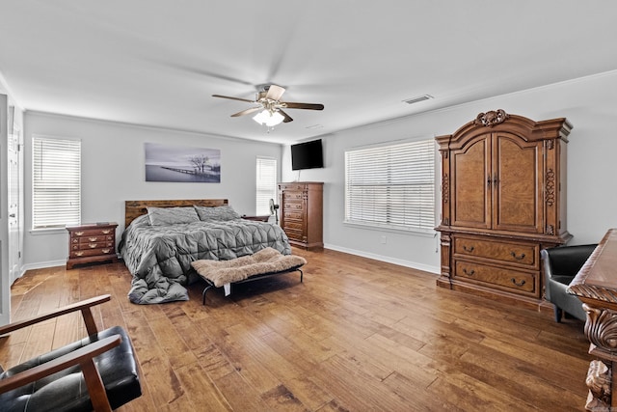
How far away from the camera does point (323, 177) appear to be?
21.5 ft

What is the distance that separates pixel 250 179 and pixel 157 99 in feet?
10.8

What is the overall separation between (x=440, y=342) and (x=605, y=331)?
193 centimetres

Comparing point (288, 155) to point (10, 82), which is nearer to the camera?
point (10, 82)

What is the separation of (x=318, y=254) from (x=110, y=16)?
186 inches

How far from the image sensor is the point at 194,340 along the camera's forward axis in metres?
2.49

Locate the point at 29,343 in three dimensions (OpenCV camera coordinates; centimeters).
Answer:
(-231, 113, 244)

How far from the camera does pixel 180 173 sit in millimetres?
6055

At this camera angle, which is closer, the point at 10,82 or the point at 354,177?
the point at 10,82

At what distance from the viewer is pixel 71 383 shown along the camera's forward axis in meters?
1.26

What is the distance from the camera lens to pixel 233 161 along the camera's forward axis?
6.80 m

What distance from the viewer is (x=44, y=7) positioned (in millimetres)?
1986

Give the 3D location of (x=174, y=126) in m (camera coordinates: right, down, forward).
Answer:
(-2.54, -1.50, 5.61)

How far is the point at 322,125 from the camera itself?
5.55 meters

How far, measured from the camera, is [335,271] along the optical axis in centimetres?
461

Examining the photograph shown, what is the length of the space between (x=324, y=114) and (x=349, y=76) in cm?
156

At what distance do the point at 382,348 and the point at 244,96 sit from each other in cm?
323

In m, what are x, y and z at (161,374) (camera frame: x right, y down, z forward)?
(-1.01, 1.16, 2.02)

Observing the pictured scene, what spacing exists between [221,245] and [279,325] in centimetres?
177

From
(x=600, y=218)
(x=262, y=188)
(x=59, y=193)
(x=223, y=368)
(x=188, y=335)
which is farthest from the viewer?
(x=262, y=188)

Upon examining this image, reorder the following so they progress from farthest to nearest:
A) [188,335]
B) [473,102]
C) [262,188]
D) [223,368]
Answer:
[262,188], [473,102], [188,335], [223,368]

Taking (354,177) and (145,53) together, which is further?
(354,177)

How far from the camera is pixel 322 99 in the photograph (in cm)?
396
